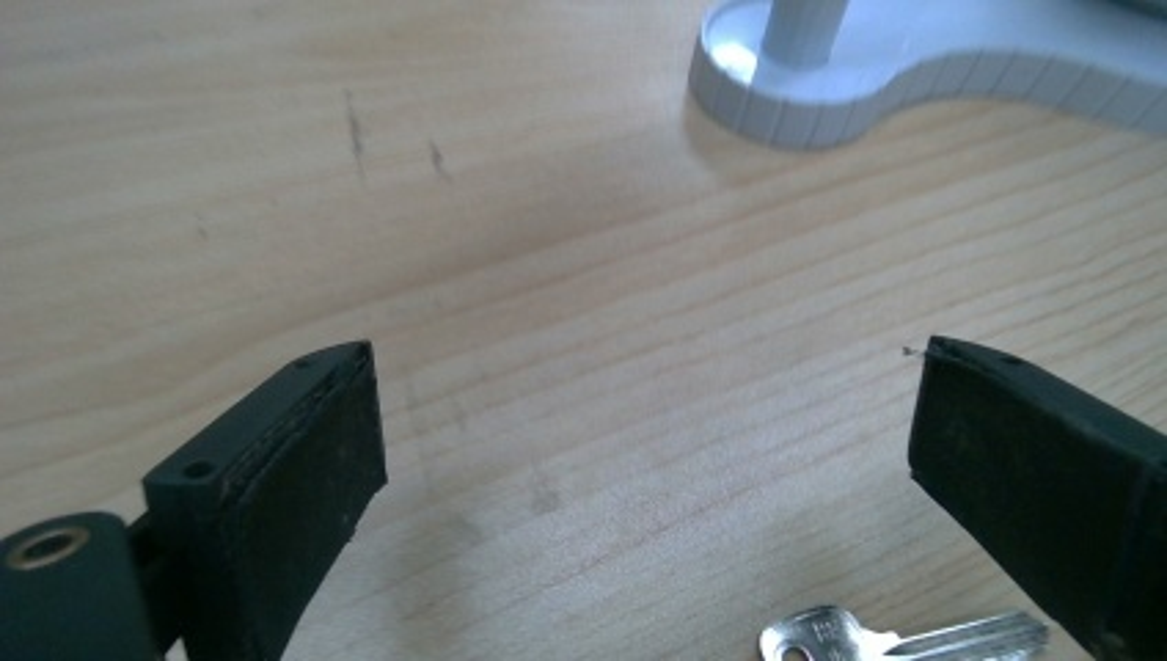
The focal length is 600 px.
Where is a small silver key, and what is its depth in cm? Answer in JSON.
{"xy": [821, 634], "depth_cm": 10.2}
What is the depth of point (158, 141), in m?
0.167
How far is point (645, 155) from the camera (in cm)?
16.5
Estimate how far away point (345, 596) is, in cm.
10.6
